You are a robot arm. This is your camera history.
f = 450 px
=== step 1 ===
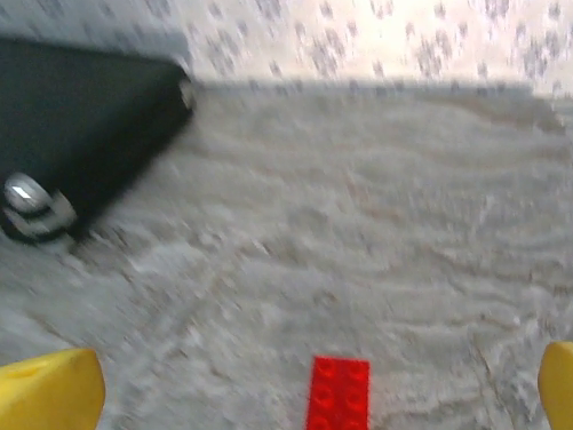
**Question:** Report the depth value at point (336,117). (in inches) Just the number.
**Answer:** 18

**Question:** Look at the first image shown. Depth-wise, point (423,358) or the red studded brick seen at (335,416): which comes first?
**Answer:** red studded brick seen at (335,416)

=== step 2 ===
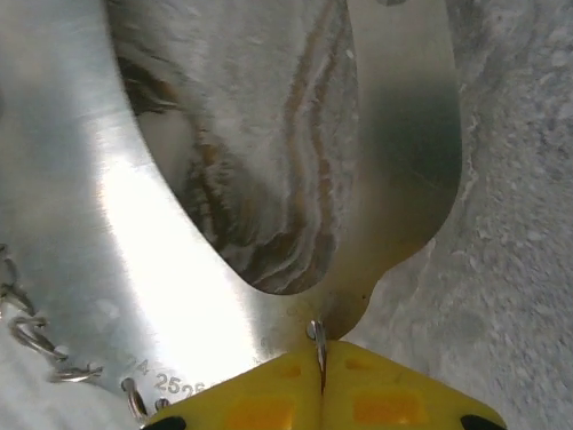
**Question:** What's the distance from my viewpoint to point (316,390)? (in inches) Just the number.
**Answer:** 3

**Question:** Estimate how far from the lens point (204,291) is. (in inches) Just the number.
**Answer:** 5

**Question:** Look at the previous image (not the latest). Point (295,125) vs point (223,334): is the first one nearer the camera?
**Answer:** No

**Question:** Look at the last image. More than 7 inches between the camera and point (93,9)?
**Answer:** No

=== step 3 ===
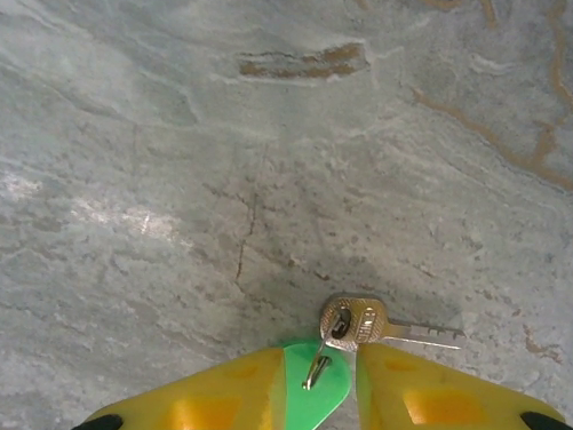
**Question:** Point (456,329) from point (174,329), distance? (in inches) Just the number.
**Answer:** 3

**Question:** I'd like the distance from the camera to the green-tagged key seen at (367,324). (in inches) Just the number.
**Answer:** 4

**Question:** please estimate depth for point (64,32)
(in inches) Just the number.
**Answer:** 3

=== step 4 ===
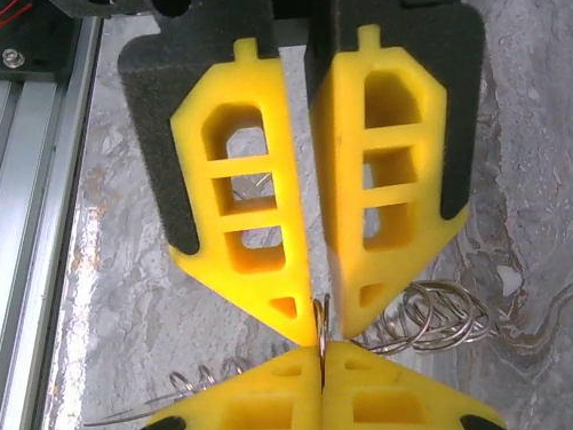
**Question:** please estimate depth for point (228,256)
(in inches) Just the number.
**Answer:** 3

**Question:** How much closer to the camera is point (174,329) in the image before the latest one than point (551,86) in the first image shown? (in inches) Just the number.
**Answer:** 15

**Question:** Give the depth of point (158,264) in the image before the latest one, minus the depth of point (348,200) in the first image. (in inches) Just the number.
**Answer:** -10

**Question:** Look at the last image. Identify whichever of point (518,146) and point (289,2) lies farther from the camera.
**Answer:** point (518,146)

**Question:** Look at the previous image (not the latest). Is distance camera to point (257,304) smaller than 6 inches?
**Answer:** Yes

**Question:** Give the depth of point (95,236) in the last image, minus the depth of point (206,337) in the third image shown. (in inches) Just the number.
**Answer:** 7

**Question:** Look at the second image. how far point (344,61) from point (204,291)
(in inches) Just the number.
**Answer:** 3

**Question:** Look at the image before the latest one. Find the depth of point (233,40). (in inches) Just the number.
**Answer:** 3

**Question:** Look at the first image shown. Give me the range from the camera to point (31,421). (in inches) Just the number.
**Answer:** 3

